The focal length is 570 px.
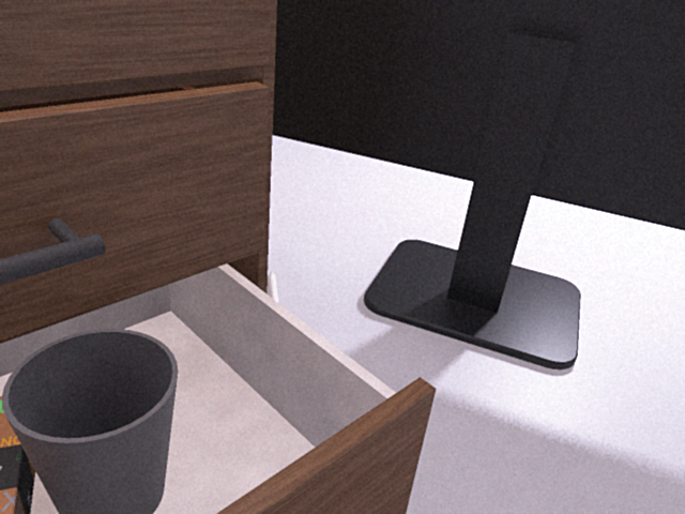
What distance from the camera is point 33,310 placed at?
305mm

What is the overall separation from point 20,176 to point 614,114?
18.03 inches

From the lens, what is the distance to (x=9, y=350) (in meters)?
0.444

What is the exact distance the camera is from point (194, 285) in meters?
0.487

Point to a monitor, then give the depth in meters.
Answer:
(437, 122), 0.555 meters

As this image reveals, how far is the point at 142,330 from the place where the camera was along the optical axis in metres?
0.513

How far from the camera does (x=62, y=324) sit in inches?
18.38

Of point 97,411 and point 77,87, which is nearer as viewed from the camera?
point 77,87

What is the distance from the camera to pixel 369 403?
0.353 m

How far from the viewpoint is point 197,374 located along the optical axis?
0.472 meters

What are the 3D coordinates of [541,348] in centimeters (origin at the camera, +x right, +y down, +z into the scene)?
(19.2, 8.9, 55.0)

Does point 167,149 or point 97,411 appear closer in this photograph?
point 167,149

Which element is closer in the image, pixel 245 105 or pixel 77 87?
pixel 77 87

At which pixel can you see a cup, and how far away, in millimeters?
(95, 403), 371 millimeters

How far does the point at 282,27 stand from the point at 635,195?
37.6 cm

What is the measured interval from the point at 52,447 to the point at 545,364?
1.385ft

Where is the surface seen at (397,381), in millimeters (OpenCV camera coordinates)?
(49, 111, 505)

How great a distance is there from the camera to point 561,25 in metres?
0.479

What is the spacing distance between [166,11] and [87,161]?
0.281 ft
